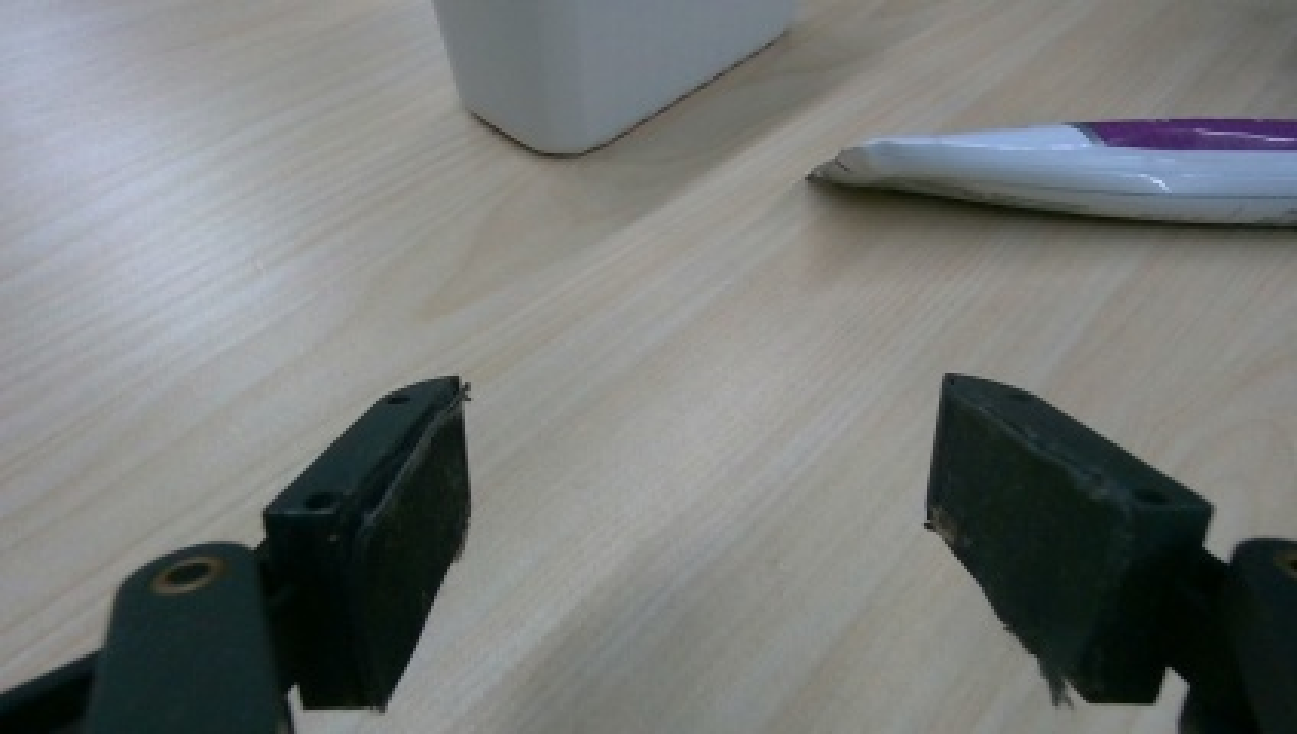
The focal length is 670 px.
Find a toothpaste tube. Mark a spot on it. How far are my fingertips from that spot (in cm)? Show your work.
Where the fingertips would meet: at (705, 411), depth ≈ 11.4 cm
Toothpaste tube: at (1203, 172), depth ≈ 19.2 cm
Ahead = object depth - fingertip depth = 19.2 - 11.4 = 7.8 cm
Right of the fingertips ≈ 15.2 cm
Down from the fingertips ≈ -6.4 cm
Total distance = sqrt(ahead^2 + right^2 + down^2) = sqrt(7.8^2 + 15.2^2 + (-6.4)^2) = 18.2 cm
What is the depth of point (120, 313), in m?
0.189
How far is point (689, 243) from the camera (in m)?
0.209
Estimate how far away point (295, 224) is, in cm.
21.2
